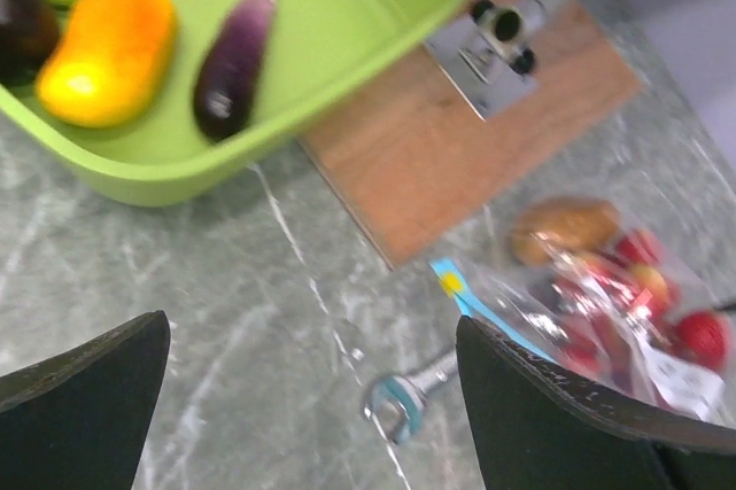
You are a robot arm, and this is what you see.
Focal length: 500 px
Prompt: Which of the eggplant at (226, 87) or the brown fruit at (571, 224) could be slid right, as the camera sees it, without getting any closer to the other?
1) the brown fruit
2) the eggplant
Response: 1) the brown fruit

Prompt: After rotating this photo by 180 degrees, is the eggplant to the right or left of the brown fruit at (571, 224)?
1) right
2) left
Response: 1) right

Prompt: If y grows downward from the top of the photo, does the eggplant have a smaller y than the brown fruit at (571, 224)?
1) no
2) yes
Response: 2) yes

